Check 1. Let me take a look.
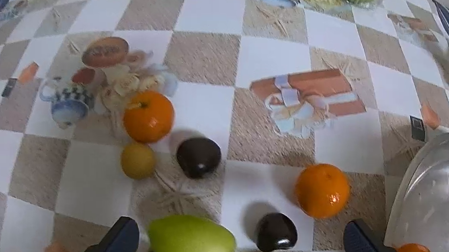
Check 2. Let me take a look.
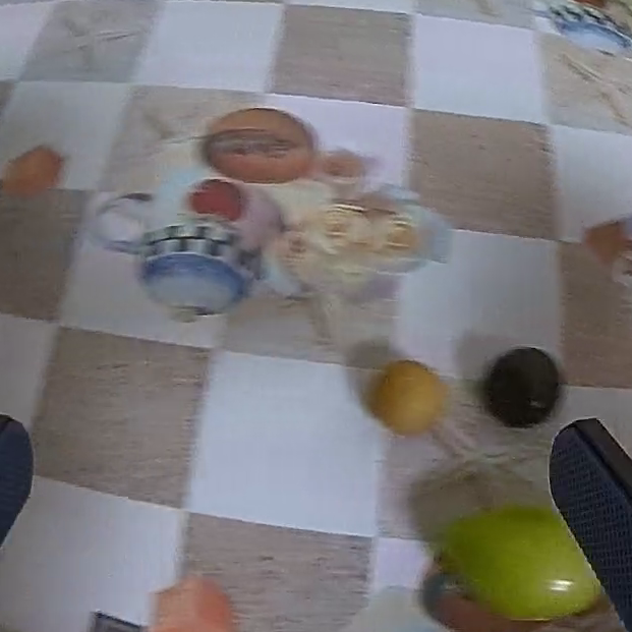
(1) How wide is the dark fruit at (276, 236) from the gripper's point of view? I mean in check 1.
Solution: 26mm
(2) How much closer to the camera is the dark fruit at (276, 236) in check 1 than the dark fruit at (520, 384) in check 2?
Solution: 55mm
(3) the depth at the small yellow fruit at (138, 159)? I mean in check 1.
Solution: 152mm
